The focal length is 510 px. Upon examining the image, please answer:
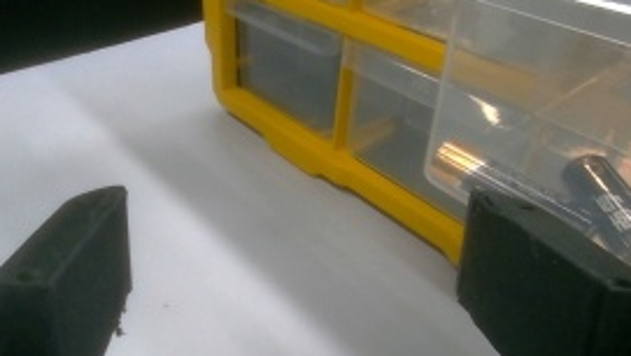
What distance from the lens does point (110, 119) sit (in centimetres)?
40.9

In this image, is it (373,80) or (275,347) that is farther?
(373,80)

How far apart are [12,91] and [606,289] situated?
1.611ft

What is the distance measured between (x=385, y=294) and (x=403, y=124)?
0.324ft

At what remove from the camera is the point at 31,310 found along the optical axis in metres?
0.062

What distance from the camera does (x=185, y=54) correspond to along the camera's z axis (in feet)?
1.707

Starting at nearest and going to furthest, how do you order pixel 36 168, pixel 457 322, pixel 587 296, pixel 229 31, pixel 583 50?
1. pixel 587 296
2. pixel 583 50
3. pixel 457 322
4. pixel 36 168
5. pixel 229 31

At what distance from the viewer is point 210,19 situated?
1.273 feet

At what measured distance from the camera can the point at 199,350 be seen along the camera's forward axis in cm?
24.3

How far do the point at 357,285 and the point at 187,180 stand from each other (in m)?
0.142

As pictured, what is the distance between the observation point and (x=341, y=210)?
13.36 inches

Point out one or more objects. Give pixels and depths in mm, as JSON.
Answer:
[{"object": "open drawer", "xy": [594, 45], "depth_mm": 117}]

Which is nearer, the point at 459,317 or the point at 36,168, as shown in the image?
the point at 459,317

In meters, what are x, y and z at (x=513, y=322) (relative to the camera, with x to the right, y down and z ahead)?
(0.033, 0.024, 0.090)

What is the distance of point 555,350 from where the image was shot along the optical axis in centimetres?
8.0

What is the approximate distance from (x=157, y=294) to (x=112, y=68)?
11.87 inches

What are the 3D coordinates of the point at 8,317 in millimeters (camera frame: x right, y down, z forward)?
(-40, 18, 62)

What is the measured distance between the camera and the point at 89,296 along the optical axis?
0.244ft
